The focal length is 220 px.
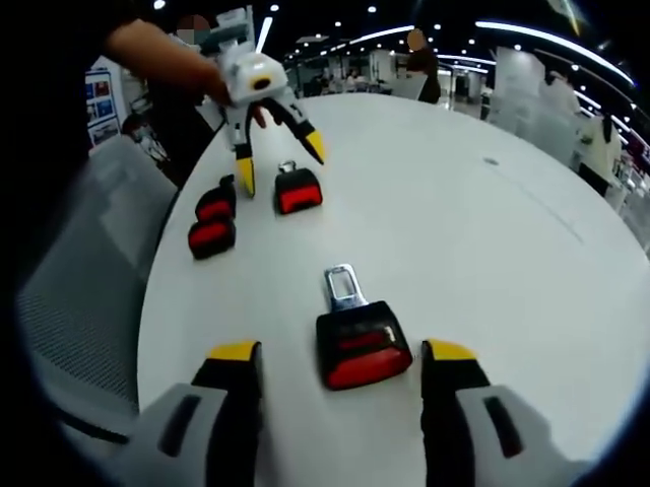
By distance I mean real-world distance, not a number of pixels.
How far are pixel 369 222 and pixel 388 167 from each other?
0.468 feet

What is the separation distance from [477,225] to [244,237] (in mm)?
259

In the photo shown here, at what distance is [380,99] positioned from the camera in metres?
1.008

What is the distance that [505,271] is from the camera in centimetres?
15.3

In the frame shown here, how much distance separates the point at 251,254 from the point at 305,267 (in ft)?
0.195

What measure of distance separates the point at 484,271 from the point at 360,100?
115.7 centimetres

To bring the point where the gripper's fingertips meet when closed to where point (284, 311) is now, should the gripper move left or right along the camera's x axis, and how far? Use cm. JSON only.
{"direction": "left", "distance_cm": 3.9}

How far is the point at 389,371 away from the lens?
0.098 metres

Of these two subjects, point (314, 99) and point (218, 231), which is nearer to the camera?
point (218, 231)

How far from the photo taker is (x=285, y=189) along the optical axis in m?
0.220

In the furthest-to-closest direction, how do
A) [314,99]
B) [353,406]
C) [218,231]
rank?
[314,99] → [218,231] → [353,406]

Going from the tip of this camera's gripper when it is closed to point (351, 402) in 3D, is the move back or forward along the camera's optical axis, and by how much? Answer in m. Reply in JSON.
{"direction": "back", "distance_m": 0.022}

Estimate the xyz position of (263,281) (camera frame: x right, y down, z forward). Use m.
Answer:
(-0.058, 0.028, 0.174)

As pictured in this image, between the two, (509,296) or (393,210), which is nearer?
(509,296)

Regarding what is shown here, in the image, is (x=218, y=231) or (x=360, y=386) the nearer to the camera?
(x=360, y=386)

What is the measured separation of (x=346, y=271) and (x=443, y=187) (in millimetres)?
198

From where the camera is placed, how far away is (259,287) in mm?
170

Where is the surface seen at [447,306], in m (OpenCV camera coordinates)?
(0.087, 0.044, 0.141)

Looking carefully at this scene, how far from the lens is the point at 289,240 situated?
207 millimetres

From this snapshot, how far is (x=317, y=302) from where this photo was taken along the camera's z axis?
0.511 ft

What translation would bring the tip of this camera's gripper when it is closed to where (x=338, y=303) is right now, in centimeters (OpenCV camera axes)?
(0.0, -2.4, 1.6)

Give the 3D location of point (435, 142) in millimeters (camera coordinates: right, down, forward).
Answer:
(234, -242, 405)

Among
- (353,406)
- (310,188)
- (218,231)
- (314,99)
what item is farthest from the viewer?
(314,99)

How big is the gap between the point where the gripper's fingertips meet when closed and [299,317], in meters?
0.038

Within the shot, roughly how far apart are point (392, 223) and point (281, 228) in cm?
11.5

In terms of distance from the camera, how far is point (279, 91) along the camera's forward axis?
0.222 m

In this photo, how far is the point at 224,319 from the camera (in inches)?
5.90
